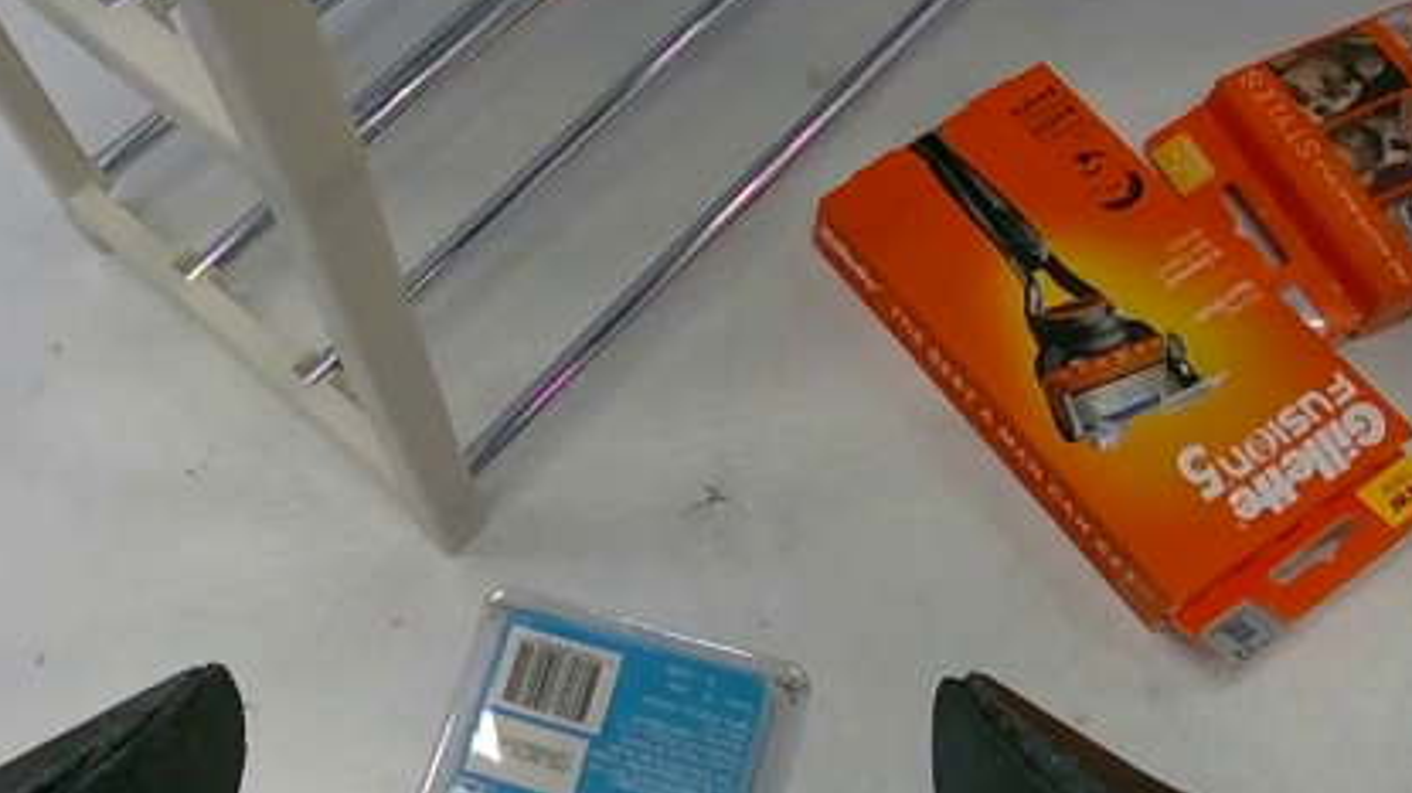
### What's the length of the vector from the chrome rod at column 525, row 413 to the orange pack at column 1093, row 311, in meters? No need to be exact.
0.18

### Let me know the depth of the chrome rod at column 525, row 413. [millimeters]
437

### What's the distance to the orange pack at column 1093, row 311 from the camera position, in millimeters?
423

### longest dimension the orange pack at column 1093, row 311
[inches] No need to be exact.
8

